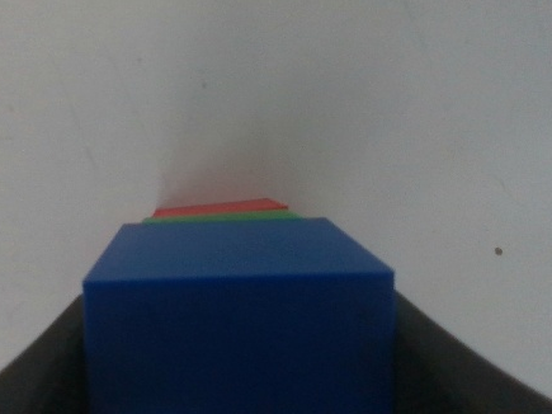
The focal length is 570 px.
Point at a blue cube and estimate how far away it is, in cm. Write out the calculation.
Pixel: (240, 307)
Endpoints: (85, 316), (394, 316)
Span in pixels = 394 - 85 = 309 px
Real span: about 5.3 cm
Distance = focal length * real span / span in pixels = 570 * 5.3 / 309 = 9.8 cm
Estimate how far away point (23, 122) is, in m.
0.238
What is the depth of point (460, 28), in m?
0.241
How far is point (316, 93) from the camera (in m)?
0.241
